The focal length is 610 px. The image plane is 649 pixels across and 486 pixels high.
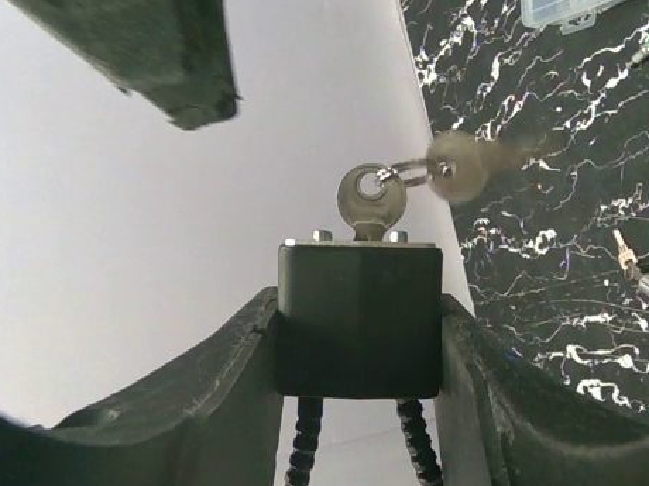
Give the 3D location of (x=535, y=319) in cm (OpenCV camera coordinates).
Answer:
(25.2, 9.1, 71.3)

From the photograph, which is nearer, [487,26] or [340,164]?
[487,26]

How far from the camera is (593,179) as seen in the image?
599 millimetres

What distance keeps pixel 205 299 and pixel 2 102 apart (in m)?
0.332

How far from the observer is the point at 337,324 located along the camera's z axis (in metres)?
0.120

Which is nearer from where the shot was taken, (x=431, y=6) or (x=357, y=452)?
(x=357, y=452)

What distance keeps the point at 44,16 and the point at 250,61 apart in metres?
0.787

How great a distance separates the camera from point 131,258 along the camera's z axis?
742mm

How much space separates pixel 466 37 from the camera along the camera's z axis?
2.526 ft

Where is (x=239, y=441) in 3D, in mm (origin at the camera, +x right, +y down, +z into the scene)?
(-12, 28, 88)

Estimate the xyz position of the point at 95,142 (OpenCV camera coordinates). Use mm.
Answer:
(-278, -122, 759)

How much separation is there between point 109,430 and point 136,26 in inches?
2.33

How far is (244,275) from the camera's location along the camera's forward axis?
30.65 inches

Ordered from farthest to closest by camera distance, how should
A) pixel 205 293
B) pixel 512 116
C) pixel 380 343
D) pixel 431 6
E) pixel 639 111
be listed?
1. pixel 431 6
2. pixel 205 293
3. pixel 512 116
4. pixel 639 111
5. pixel 380 343

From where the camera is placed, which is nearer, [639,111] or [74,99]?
[639,111]

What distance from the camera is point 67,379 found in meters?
0.691

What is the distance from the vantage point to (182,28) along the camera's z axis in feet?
0.308

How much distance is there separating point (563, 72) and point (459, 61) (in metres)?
0.202

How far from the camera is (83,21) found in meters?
0.094

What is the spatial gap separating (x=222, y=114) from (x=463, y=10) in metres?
0.733

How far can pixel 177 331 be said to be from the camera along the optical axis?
2.421 feet

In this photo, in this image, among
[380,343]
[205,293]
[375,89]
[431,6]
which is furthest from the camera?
[375,89]

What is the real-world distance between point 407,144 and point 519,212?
0.241 metres
